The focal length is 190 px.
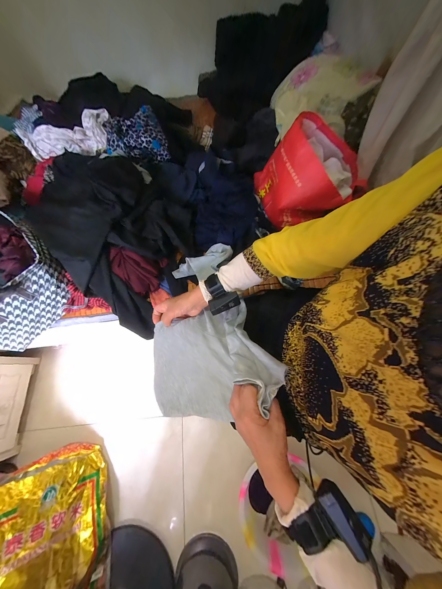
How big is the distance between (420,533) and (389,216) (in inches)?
12.07

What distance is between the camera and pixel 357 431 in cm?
21.9

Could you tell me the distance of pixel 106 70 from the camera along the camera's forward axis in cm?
130.3

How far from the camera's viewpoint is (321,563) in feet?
0.799

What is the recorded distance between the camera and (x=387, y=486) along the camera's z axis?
185 mm

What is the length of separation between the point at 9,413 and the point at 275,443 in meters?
1.307

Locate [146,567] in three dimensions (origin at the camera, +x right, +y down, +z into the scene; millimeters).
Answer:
(-305, 1124, 764)

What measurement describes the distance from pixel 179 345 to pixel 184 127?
1091 mm

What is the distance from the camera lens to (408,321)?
0.178 meters

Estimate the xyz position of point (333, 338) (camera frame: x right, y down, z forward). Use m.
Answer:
(0.161, 0.064, 0.268)

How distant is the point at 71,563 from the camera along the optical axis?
0.675 m

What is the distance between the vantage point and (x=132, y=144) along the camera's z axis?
2.293 ft

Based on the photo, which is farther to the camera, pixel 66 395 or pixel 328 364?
pixel 66 395

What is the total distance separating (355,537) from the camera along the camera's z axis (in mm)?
233

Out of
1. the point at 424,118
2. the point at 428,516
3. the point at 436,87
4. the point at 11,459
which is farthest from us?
the point at 11,459

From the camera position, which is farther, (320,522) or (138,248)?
(138,248)

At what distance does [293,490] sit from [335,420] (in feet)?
0.441

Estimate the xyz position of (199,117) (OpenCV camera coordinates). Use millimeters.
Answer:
(-135, -1090, 1145)

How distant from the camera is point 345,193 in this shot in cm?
56.5

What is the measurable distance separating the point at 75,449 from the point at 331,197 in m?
1.442

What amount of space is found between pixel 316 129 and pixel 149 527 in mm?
1668

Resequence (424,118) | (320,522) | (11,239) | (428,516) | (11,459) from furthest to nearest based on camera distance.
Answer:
(11,459) → (11,239) → (424,118) → (320,522) → (428,516)

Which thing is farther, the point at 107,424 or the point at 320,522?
the point at 107,424
